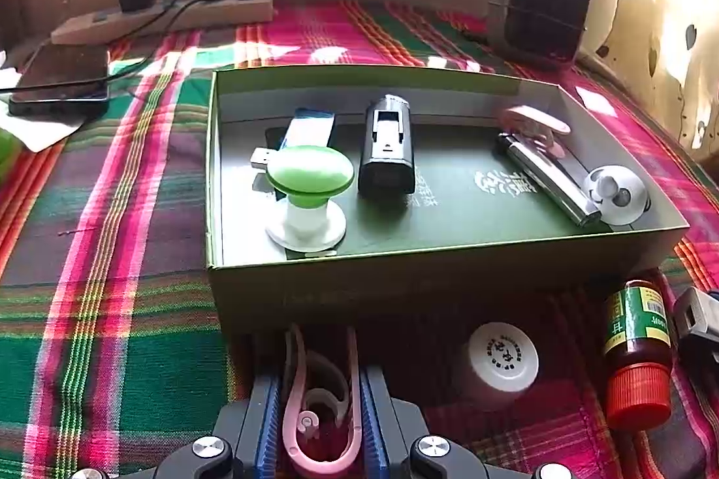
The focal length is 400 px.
**Question:** If something struck the white round lid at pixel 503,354 on its left as seen in the photo, would the white round lid move toward the edge or the middle of the frame?
**Answer:** the edge

**Question:** Which side of the white round lid would I tap, left or right as seen in the image, to move it farther from the green round cap at pixel 314,174?
**Answer:** left

